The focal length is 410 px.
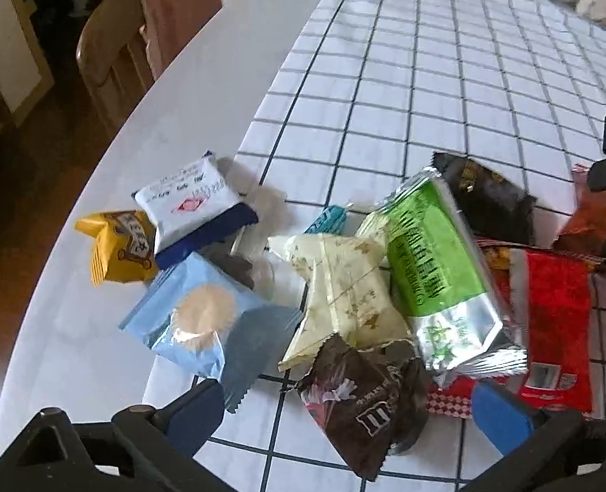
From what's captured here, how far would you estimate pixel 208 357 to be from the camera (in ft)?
0.602

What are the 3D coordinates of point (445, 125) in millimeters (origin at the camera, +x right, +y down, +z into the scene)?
(114, -101, 312)

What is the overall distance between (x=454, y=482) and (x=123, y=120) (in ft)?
1.853

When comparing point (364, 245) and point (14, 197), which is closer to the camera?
point (364, 245)

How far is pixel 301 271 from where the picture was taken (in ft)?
0.646

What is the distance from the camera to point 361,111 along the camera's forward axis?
322 mm

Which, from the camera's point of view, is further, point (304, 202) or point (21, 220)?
point (21, 220)

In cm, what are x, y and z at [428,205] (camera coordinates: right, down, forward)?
(6.7, -2.2, 21.4)

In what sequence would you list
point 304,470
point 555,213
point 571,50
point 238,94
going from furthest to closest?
point 571,50, point 238,94, point 555,213, point 304,470

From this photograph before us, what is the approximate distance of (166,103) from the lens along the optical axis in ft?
1.122

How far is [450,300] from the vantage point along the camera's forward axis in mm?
184

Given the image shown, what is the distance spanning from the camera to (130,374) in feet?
0.683

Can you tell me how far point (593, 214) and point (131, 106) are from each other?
57.8 centimetres

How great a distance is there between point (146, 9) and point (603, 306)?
683mm

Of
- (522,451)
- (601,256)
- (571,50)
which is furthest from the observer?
(571,50)

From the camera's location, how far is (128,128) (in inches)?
12.85

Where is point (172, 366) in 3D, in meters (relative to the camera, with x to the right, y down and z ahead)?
(-0.072, 0.064, 0.210)

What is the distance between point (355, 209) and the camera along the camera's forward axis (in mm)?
265

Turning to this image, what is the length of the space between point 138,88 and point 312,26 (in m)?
0.317

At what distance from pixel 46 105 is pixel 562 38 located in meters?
2.133

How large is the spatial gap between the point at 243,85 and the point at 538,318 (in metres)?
0.301

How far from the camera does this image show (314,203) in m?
0.268

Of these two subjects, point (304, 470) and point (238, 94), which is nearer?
point (304, 470)
